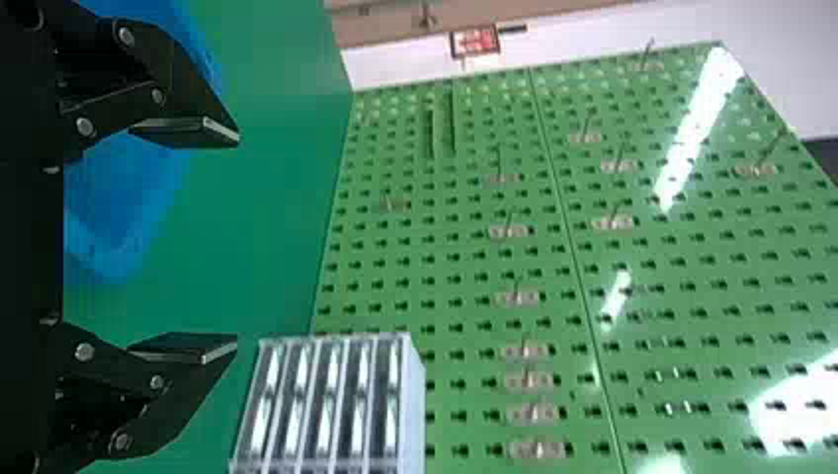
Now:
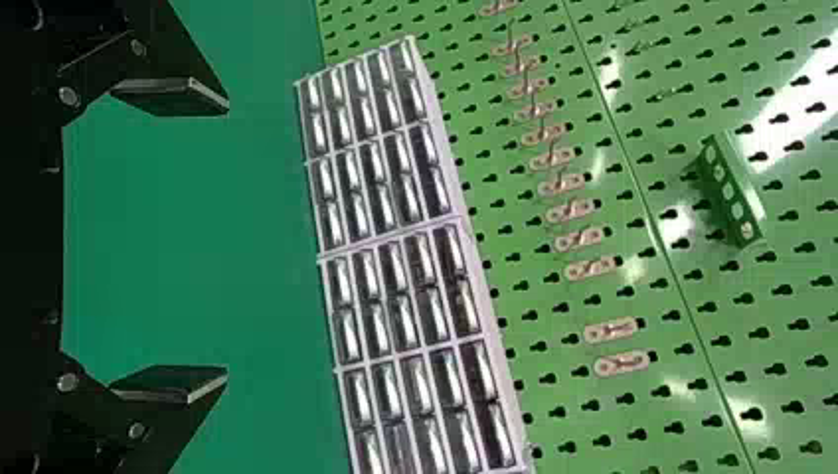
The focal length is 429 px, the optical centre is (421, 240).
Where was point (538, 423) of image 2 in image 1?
out of view
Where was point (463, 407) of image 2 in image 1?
out of view
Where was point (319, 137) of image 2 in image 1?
[257, 435]
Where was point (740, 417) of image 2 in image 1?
out of view
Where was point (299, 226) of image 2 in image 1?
out of view
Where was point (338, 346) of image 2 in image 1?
out of view
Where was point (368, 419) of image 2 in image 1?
out of view
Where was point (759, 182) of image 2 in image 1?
out of view
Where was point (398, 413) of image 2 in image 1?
out of view
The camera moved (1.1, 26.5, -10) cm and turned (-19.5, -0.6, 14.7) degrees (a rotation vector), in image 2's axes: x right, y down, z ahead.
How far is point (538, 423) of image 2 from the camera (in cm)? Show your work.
In image 1: out of view, so can't triangulate
Depth: about 64.5 cm
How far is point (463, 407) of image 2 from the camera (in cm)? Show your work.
In image 1: out of view, so can't triangulate
Depth: about 53.4 cm
